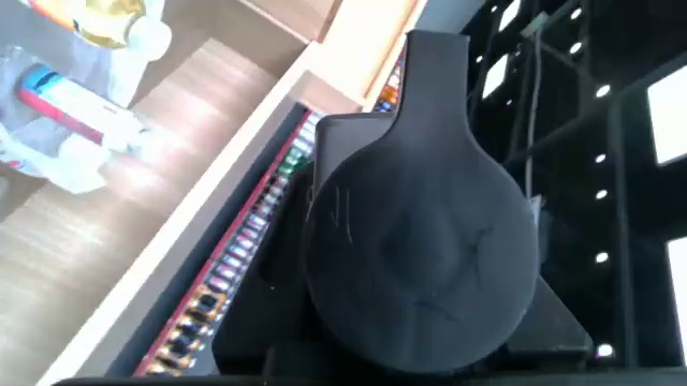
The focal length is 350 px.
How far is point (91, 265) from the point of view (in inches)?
15.44

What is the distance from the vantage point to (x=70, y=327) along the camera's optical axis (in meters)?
0.36

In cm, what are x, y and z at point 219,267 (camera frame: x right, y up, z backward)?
(-46.1, -29.5, -132.6)

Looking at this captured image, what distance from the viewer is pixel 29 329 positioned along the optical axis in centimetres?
34.7

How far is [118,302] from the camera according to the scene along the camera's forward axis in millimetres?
298

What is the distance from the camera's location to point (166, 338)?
45.02 inches

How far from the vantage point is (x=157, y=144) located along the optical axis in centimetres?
48.4

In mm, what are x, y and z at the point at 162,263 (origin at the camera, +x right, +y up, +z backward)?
(-176, -72, -343)

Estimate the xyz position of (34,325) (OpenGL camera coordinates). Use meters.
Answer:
(-0.309, -0.138, -0.350)

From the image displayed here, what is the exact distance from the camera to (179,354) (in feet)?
3.75

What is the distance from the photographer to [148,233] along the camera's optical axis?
43.3cm

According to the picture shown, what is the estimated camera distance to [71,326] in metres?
0.36
